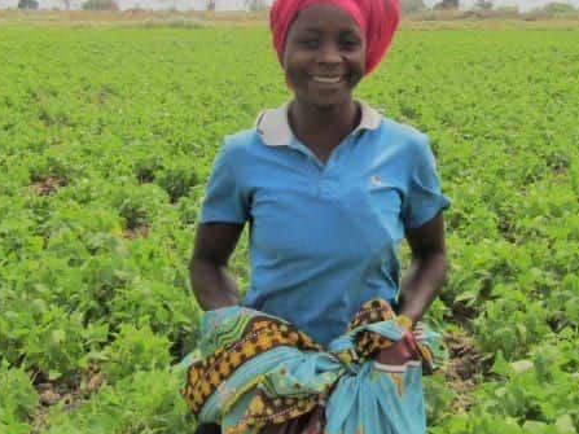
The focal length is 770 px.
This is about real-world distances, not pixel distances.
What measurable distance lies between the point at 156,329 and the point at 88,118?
363 inches

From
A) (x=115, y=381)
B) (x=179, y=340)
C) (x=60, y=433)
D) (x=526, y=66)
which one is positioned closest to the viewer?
(x=60, y=433)

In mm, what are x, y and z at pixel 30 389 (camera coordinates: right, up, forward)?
(-1294, -856, 4298)

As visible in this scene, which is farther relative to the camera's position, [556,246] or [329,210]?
[556,246]

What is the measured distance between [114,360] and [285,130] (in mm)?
2908

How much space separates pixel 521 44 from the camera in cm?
3274

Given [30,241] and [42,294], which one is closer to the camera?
[42,294]

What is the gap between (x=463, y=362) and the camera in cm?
497

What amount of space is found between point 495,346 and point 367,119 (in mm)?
3127

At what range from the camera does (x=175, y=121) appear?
12982 millimetres

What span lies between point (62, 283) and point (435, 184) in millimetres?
3903

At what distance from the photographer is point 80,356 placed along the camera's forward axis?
191 inches

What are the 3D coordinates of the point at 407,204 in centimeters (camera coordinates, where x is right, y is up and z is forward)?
(33, 4, 212)

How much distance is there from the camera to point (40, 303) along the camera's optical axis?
509 centimetres

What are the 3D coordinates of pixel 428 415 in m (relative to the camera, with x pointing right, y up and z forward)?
(0.74, -1.04, 4.13)

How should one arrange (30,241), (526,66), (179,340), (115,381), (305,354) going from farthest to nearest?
(526,66)
(30,241)
(179,340)
(115,381)
(305,354)

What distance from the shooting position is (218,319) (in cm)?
198

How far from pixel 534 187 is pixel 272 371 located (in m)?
6.84

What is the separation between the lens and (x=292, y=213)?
199 centimetres

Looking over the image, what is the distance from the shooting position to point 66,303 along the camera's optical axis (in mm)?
5500

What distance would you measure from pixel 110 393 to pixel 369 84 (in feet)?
53.6

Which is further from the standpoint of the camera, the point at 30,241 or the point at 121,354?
the point at 30,241

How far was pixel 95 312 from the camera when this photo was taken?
558 centimetres
